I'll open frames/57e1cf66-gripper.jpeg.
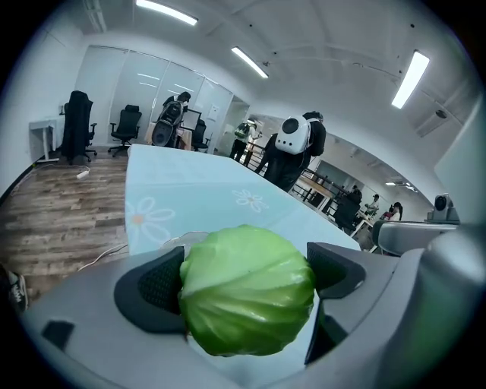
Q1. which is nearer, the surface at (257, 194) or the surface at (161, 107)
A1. the surface at (257, 194)

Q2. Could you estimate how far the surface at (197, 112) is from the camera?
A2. approx. 6.9 ft

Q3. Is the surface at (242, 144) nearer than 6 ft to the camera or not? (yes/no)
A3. no

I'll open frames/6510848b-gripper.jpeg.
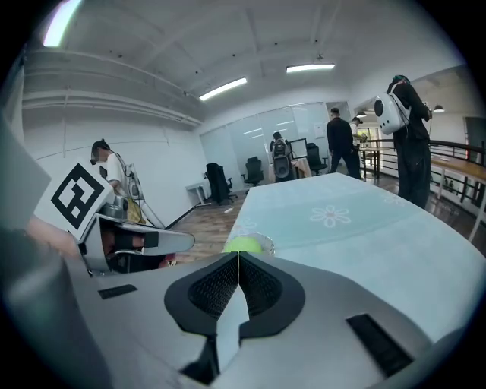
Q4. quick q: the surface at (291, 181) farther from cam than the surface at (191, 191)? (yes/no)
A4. no

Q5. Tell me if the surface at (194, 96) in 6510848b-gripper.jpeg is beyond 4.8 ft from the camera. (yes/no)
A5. yes

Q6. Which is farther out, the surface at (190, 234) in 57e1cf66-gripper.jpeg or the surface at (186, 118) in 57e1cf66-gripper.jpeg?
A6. the surface at (186, 118) in 57e1cf66-gripper.jpeg

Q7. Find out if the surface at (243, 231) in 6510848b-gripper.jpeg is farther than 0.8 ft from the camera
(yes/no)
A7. yes

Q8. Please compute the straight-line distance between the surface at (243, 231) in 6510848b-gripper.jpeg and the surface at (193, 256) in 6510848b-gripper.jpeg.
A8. approx. 4.3 ft

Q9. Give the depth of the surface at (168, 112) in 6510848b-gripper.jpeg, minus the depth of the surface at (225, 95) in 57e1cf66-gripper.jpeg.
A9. -2.6 ft

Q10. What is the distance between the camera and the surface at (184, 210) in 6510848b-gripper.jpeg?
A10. approx. 9.7 ft

